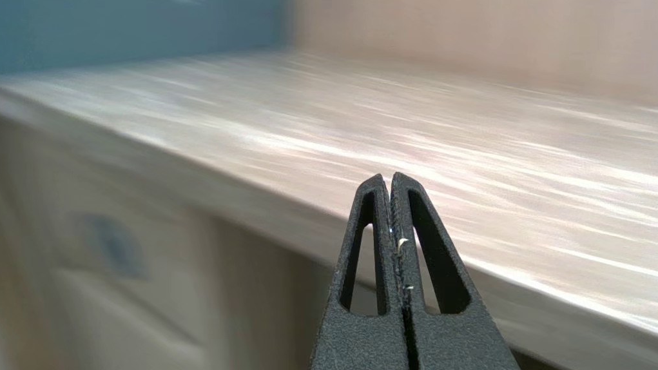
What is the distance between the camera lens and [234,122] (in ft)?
1.319

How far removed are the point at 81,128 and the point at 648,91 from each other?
2.189 feet

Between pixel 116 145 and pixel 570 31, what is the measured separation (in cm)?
58.0

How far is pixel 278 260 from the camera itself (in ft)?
1.568

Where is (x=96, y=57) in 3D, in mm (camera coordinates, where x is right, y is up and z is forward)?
(-310, 169, 577)

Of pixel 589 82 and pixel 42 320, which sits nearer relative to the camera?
pixel 589 82

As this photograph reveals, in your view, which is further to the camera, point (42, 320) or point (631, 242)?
point (42, 320)

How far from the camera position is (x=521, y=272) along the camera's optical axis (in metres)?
0.191

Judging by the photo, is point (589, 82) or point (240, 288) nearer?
point (240, 288)

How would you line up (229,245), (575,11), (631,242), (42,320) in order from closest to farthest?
(631,242), (229,245), (575,11), (42,320)

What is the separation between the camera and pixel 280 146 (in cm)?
34.5

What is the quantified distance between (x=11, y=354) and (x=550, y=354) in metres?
0.903

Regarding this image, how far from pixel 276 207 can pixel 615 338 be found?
0.195 metres

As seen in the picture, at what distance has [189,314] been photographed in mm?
493

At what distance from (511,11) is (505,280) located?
54.1 centimetres

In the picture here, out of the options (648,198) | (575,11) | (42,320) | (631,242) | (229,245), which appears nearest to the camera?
(631,242)

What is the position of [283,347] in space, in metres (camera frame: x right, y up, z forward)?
(-0.059, -0.212, 0.537)

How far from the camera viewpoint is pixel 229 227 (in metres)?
0.408

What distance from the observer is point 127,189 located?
1.548 ft

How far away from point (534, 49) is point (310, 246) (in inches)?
20.26

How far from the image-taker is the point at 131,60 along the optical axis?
617 mm

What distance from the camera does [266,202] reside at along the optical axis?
27.6 cm

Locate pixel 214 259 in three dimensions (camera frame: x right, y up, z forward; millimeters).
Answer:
(-112, -74, 414)
